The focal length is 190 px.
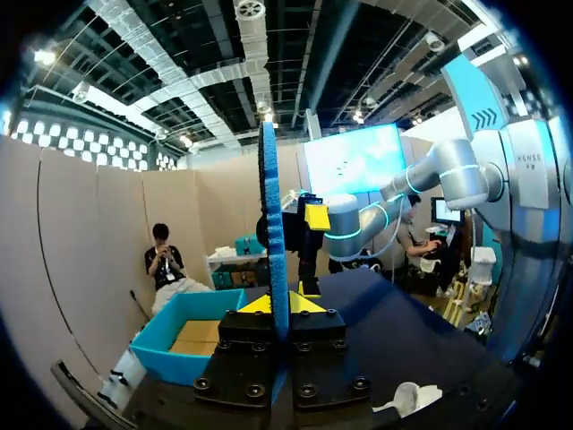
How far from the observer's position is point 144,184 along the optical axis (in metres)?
1.885

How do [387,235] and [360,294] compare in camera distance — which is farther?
[387,235]

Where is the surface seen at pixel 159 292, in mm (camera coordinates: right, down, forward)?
(-1261, 736, 1510)

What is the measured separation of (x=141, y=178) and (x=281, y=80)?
13.894 ft

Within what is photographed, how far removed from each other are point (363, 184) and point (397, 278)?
1.286 metres

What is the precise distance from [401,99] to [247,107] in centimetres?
472.8

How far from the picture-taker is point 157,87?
269.0cm

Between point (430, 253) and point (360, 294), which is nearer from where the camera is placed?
point (360, 294)

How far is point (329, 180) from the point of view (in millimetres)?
1960

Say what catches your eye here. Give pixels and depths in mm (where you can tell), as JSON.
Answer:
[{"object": "sneaker", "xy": [412, 396]}, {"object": "insole", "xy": [273, 243], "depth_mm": 75}]

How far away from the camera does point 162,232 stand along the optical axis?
70.85 inches

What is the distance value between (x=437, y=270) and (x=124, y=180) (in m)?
3.519

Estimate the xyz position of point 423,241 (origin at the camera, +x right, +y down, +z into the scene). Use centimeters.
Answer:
(155.1, 24.4, 170.2)

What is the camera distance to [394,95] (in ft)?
13.615

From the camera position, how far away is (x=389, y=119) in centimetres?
487.7

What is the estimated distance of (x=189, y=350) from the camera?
47.1cm

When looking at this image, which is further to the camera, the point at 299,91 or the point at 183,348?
the point at 299,91

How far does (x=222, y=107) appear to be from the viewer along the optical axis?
4619 mm
